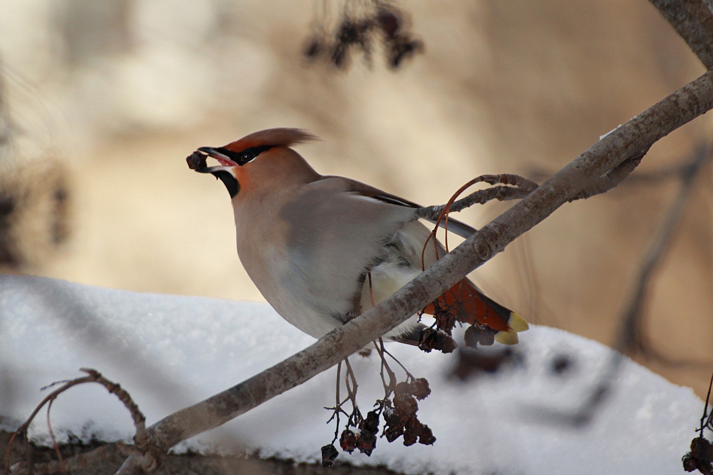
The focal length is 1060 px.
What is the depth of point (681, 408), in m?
0.512
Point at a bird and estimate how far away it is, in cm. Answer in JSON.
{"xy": [334, 241], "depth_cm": 47.3}
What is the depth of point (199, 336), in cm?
53.5
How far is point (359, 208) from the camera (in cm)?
47.9
